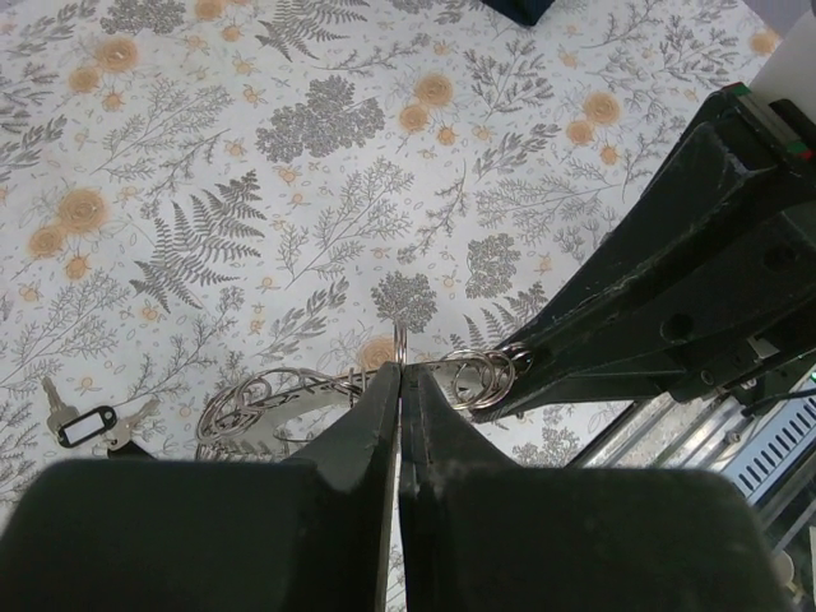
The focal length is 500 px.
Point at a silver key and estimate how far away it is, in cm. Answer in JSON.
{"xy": [120, 434], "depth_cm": 41.9}
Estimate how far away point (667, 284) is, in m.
0.150
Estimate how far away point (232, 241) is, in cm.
46.6
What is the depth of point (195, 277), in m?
0.456
